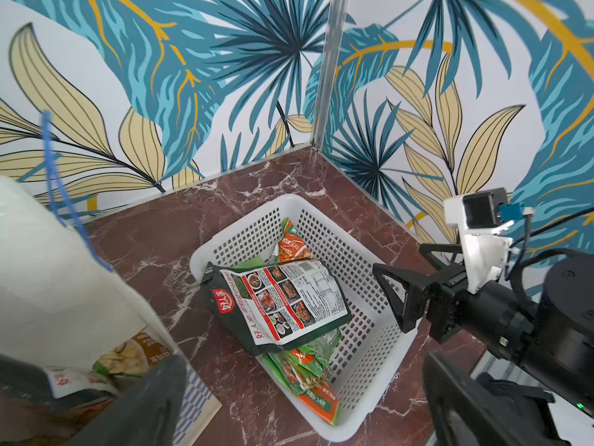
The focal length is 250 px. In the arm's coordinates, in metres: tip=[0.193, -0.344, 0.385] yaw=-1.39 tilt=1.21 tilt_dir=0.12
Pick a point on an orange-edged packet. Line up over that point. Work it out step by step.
Orange-edged packet: at (317, 397)
Going straight down, the gripper lands at: (263, 436)
Error right in the picture ≈ 0.066 m
Error up in the picture ≈ 0.036 m
Picture right, in the arm's axes = (cos(yaw), sin(yaw)) = (cos(-1.39), sin(-1.39)) = (0.180, -0.984)
Picture up, in the arm's axes = (-sin(yaw), cos(yaw)) = (0.984, 0.180)
Move = error right · picture right + error up · picture up = 0.066 · (0.180, -0.984) + 0.036 · (0.984, 0.180) = (0.047, -0.058) m
Goal = tip + move = (0.193, -0.344) + (0.047, -0.058) = (0.240, -0.402) m
Distance to move = √(0.047² + (-0.058)²) = 0.075 m
Lined up to begin with (within 0.02 m)? 0.075 ≥ 0.02, so no
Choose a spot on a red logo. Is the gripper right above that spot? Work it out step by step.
Red logo: at (224, 299)
Going straight down, the gripper lands at: (263, 436)
Error right in the picture ≈ -0.078 m
Error up in the picture ≈ 0.143 m
Picture right, in the arm's axes = (cos(yaw), sin(yaw)) = (cos(-1.39), sin(-1.39)) = (0.180, -0.984)
Picture up, in the arm's axes = (-sin(yaw), cos(yaw)) = (0.984, 0.180)
Move = error right · picture right + error up · picture up = -0.078 · (0.180, -0.984) + 0.143 · (0.984, 0.180) = (0.127, 0.102) m
Goal = tip + move = (0.193, -0.344) + (0.127, 0.102) = (0.320, -0.242) m
Distance to move = √(0.127² + 0.102²) = 0.163 m
Lined up (within 0.02 m)? 0.163 ≥ 0.02, so no
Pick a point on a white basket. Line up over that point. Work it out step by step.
White basket: at (367, 358)
Going straight down, the gripper lands at: (263, 436)
Error right in the picture ≈ 0.169 m
Error up in the picture ≈ 0.099 m
Picture right, in the arm's axes = (cos(yaw), sin(yaw)) = (cos(-1.39), sin(-1.39)) = (0.180, -0.984)
Picture up, in the arm's axes = (-sin(yaw), cos(yaw)) = (0.984, 0.180)
Move = error right · picture right + error up · picture up = 0.169 · (0.180, -0.984) + 0.099 · (0.984, 0.180) = (0.128, -0.148) m
Goal = tip + move = (0.193, -0.344) + (0.128, -0.148) = (0.321, -0.492) m
Distance to move = √(0.128² + (-0.148)²) = 0.196 m
Lined up to begin with (within 0.02 m)? 0.196 ≥ 0.02, so no
